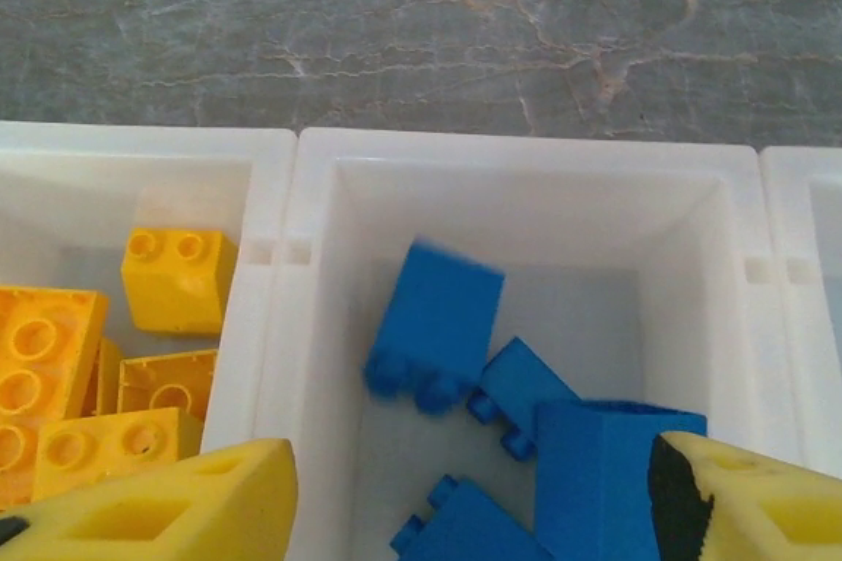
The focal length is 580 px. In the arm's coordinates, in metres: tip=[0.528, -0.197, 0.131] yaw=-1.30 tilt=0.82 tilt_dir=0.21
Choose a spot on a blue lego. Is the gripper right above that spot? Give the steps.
Blue lego: pixel (469, 554)
Spot straight below the gripper: (451, 470)
Gap right in the picture ≈ 0.004 m
Gap up in the picture ≈ -0.022 m
Picture right, in the arm's axes = (cos(yaw), sin(yaw)) = (cos(-1.30), sin(-1.30)) = (0.267, -0.964)
Picture up, in the arm's axes = (-sin(yaw), cos(yaw)) = (0.964, 0.267)
Move = gap right · picture right + gap up · picture up = 0.004 · (0.267, -0.964) + (-0.022) · (0.964, 0.267) = (-0.020, -0.010) m
Target = tip + move = (0.528, -0.197) + (-0.020, -0.010) = (0.508, -0.207) m
Distance to move = √((-0.020)² + (-0.010)²) = 0.022 m
Lined up (within 0.02 m)? 0.022 ≥ 0.02, so no
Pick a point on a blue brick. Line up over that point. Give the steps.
Blue brick: pixel (433, 335)
Spot straight below the gripper: (451, 470)
Gap right in the picture ≈ -0.006 m
Gap up in the picture ≈ 0.037 m
Picture right, in the arm's axes = (cos(yaw), sin(yaw)) = (cos(-1.30), sin(-1.30)) = (0.267, -0.964)
Picture up, in the arm's axes = (-sin(yaw), cos(yaw)) = (0.964, 0.267)
Move = gap right · picture right + gap up · picture up = -0.006 · (0.267, -0.964) + 0.037 · (0.964, 0.267) = (0.034, 0.016) m
Target = tip + move = (0.528, -0.197) + (0.034, 0.016) = (0.562, -0.181) m
Distance to move = √(0.034² + 0.016²) = 0.038 m
Lined up before the move (within 0.02 m)? 0.038 ≥ 0.02, so no
